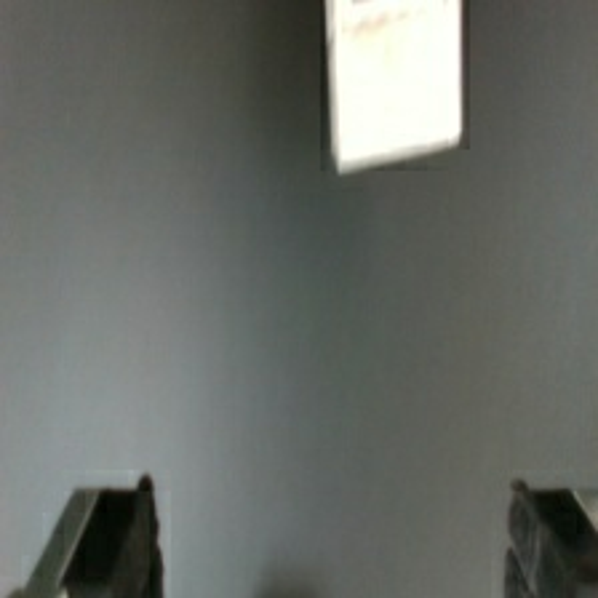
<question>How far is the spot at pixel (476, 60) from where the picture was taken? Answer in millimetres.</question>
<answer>Approx. 134 millimetres</answer>
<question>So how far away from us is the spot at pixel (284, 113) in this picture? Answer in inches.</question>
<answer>Approx. 5.4 inches</answer>
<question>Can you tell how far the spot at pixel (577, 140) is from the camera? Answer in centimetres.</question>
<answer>Approx. 13.7 centimetres</answer>
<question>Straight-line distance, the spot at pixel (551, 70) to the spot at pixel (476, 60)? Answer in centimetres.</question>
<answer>Approx. 2.4 centimetres</answer>
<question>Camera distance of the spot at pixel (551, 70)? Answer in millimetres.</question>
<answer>Approx. 135 millimetres</answer>
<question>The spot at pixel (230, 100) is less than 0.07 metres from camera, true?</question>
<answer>No</answer>
